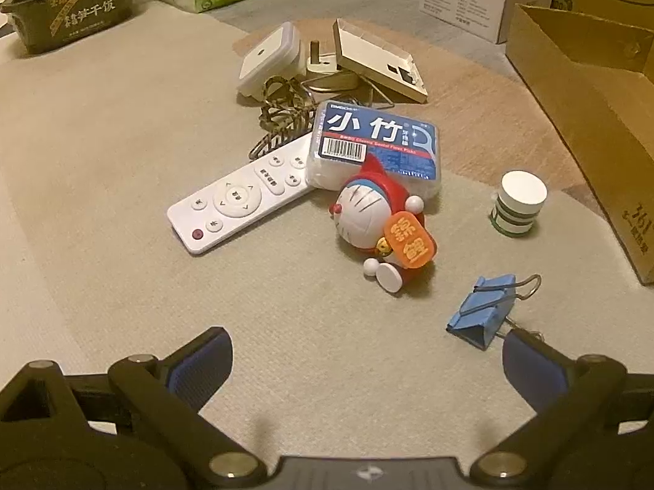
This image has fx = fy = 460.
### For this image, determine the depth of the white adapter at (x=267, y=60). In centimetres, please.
35.3 cm

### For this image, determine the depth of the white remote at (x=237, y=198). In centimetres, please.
27.9 cm

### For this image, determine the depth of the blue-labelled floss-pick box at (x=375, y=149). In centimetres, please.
28.3 cm

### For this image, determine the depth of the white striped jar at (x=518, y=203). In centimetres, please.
27.2 cm

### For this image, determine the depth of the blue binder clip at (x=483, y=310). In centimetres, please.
23.0 cm

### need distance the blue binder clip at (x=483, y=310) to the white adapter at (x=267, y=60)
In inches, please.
10.2 in

